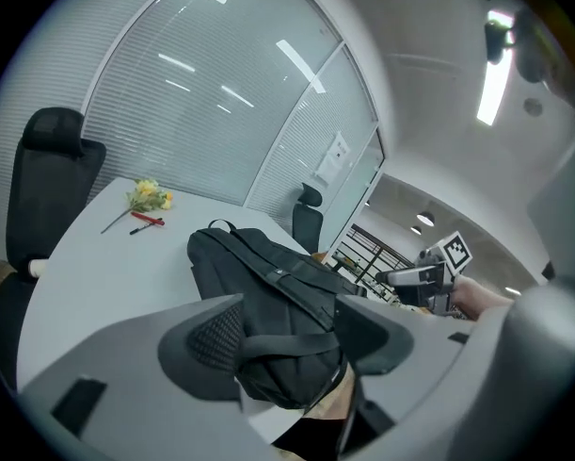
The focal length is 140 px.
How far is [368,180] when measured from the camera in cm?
219.7

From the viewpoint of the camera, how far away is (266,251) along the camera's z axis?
1.308 ft

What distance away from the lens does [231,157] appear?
30.47 inches

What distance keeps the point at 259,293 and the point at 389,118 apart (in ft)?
8.547

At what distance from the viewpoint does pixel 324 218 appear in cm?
185.6

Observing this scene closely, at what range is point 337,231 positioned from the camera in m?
2.429

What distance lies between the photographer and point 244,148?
0.783m

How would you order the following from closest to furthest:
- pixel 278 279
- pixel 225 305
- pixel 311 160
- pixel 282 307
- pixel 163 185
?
pixel 225 305 < pixel 282 307 < pixel 278 279 < pixel 163 185 < pixel 311 160

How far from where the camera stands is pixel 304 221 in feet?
3.796

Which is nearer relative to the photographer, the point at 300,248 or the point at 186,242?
the point at 186,242

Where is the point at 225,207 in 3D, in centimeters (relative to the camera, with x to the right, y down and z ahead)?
(-37.1, -13.5, 80.4)

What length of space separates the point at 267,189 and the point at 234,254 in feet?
2.817

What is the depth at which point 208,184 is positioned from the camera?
775 mm

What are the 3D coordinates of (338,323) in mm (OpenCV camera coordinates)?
(33, 61, 80)

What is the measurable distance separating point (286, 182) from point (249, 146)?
0.428 m

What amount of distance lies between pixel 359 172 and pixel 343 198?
1.478ft

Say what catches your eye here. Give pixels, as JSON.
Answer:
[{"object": "backpack strap", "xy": [287, 343]}]

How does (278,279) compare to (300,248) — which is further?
(300,248)
